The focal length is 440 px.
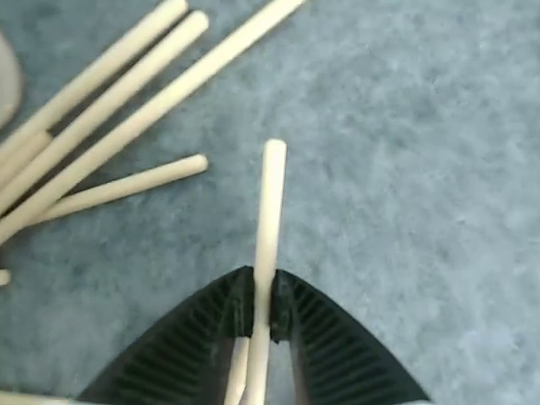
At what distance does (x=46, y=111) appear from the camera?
140mm

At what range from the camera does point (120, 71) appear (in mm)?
137

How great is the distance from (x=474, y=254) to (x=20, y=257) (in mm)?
152

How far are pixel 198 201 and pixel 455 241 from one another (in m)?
0.08

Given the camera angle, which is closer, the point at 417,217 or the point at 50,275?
the point at 417,217

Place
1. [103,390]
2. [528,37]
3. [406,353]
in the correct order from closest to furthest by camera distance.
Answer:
[103,390] < [528,37] < [406,353]

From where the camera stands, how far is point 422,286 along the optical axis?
0.453ft

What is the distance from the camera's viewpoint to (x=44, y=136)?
0.459 ft

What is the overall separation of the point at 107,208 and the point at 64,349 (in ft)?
0.18

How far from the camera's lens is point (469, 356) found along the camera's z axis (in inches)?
5.56

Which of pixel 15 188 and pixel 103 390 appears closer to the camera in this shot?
pixel 103 390

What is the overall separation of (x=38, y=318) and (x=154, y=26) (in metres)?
0.11

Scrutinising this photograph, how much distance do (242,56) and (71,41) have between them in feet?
0.18

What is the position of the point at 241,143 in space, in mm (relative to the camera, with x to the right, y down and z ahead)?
(-9, -18, 138)

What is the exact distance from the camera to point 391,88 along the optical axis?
12.8 centimetres

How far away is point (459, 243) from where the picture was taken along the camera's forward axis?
13.4cm

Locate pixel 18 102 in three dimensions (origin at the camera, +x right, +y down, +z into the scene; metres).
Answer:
(-0.080, -0.032, 0.144)

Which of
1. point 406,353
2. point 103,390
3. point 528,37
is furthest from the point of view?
point 406,353

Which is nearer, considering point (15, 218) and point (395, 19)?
point (395, 19)

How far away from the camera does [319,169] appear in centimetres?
13.6

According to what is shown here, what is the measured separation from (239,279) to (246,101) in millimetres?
54

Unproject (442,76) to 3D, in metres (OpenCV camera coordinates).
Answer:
(0.050, -0.037, 0.125)

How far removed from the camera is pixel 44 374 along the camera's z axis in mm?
165
